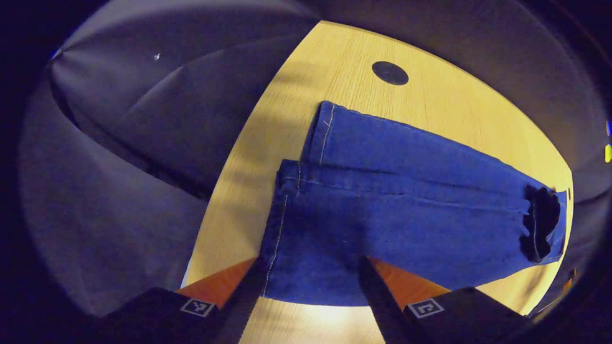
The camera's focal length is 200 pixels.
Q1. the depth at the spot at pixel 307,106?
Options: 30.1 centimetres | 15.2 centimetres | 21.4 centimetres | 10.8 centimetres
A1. 21.4 centimetres

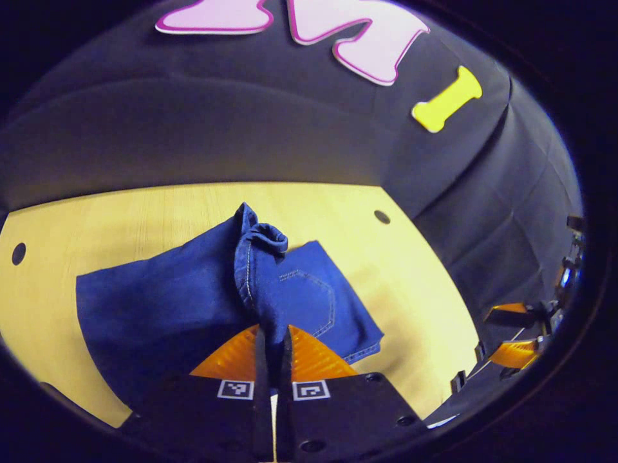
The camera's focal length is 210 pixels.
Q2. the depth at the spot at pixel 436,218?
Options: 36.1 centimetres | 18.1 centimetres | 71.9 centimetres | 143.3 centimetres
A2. 71.9 centimetres

